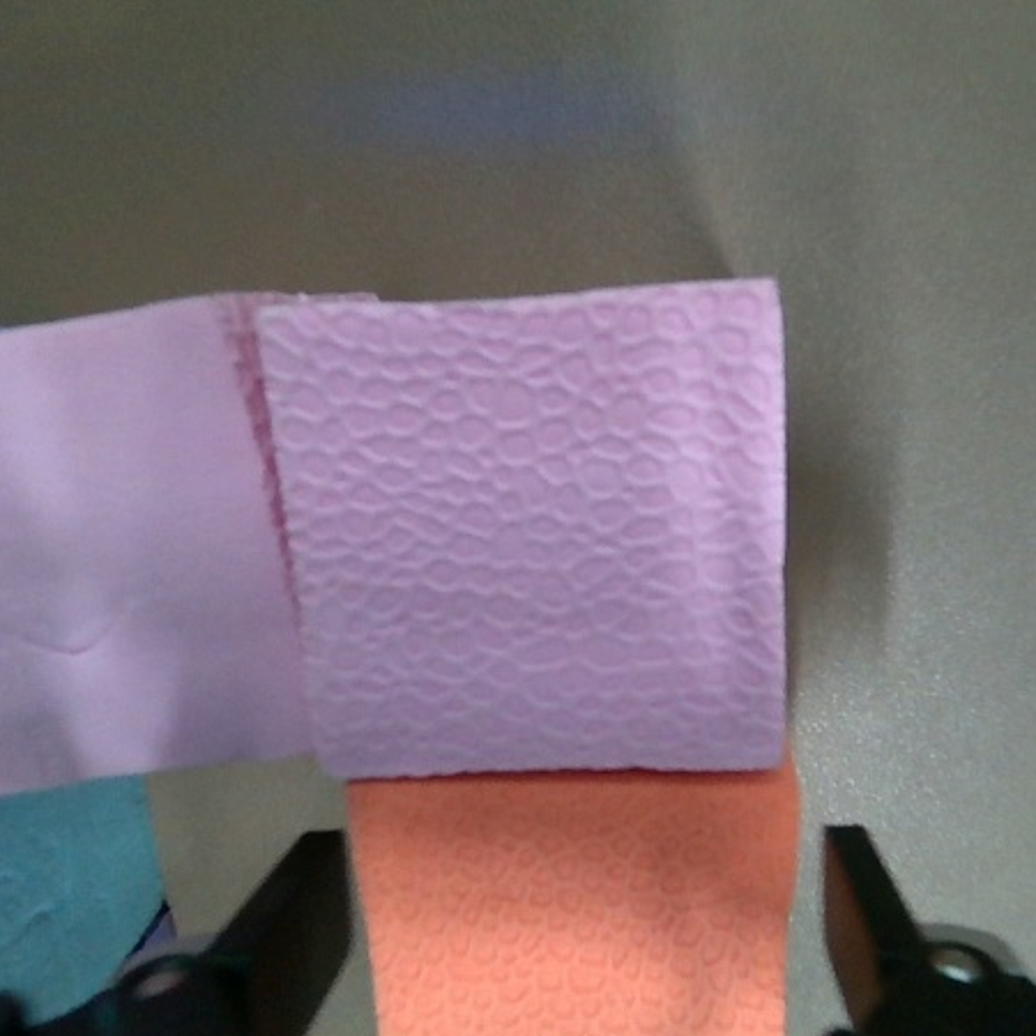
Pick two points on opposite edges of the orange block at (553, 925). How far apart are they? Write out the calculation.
True size ~ 5.9 cm
Edge pixels: (369, 934), (785, 914)
Apparent size = sqrt((785 - 369)**2 + (934 - 914)**2) = 416 px
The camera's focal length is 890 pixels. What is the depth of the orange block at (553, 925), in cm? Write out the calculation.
Distance from the camera = focal length * true size / apparent size = 890 * 5.9 / 416 = 12.6 cm
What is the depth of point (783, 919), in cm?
12.5
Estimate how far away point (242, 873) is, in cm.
18.8
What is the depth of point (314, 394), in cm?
10.2
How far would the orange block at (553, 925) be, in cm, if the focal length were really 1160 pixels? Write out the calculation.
Distance from the camera = focal length * true size / apparent size = 1160 * 5.9 / 416 = 16.5 cm
